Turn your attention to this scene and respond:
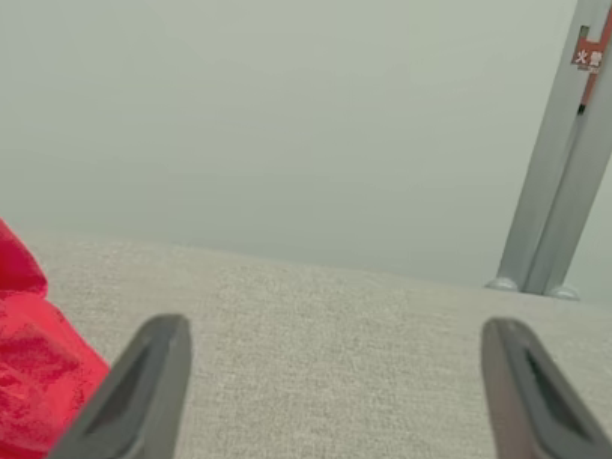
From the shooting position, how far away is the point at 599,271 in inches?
30.79

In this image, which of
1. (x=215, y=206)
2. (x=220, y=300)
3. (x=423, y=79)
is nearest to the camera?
(x=220, y=300)

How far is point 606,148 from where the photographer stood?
2.393 ft

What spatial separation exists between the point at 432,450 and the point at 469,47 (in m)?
0.485

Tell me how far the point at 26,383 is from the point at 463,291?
1.013 feet

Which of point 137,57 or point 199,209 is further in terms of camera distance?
point 199,209

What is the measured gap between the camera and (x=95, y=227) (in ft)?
2.563

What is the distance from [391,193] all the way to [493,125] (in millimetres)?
119

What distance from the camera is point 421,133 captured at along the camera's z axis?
73.0 cm

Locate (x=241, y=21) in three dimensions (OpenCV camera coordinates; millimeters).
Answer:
(-59, -190, 696)

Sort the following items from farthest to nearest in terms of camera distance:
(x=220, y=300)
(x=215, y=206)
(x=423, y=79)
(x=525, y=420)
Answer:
(x=215, y=206) > (x=423, y=79) > (x=220, y=300) > (x=525, y=420)

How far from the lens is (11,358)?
228 mm

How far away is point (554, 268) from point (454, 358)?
455 mm

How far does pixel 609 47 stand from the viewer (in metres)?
0.692

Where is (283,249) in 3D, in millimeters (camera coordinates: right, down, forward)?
(-24, 21, 785)

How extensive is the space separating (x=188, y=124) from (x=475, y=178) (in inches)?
11.44

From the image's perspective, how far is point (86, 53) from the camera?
2.338 feet

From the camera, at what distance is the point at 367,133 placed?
0.732 m

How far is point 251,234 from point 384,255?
142 mm

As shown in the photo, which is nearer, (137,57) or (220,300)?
(220,300)

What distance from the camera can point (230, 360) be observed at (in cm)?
34.1

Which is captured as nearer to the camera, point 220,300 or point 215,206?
point 220,300

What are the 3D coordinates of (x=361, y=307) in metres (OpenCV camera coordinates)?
(0.032, 0.044, 0.412)
